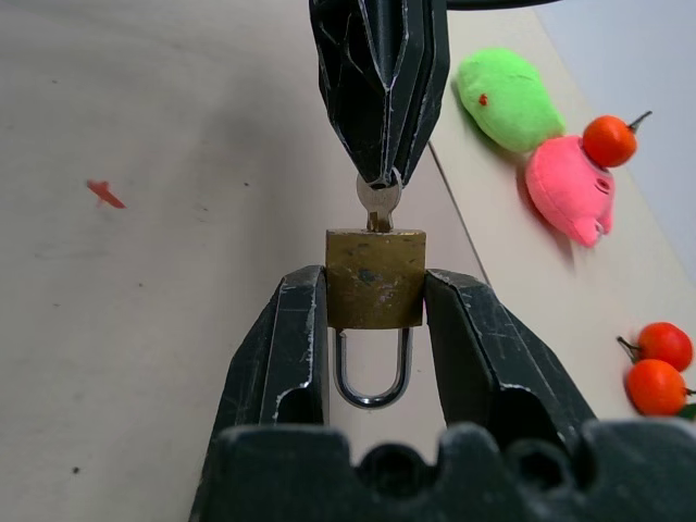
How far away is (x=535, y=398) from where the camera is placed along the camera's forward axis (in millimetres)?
61

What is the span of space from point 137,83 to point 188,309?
4.11 inches

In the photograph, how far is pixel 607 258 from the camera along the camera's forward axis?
36.9cm

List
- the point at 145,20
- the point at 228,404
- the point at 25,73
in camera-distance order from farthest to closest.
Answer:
1. the point at 145,20
2. the point at 25,73
3. the point at 228,404

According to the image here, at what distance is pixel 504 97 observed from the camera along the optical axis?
304 millimetres

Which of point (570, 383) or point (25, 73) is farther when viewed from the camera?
point (25, 73)

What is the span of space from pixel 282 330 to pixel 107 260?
10.7 centimetres

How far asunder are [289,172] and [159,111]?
2.51 inches

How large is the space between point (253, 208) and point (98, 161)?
0.207 feet

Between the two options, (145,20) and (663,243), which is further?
(663,243)

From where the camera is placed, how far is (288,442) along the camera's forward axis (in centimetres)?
5.8

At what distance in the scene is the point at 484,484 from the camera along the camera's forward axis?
2.05 inches

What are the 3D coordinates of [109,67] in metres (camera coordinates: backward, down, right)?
(-0.181, -0.082, -0.099)

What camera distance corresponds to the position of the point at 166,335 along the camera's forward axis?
0.150m

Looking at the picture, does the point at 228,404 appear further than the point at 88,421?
No

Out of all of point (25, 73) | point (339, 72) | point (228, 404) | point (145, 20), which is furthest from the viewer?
point (145, 20)

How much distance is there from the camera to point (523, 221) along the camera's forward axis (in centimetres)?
31.0

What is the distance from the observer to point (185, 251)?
0.547ft

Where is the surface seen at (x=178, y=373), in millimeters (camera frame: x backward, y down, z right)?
(-147, 39, -56)

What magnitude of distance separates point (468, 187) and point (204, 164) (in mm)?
177

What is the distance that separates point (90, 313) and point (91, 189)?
0.048 m

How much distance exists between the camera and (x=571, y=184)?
0.978 ft

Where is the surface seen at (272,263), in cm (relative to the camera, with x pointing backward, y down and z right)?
(-18.6, 0.1, -3.0)
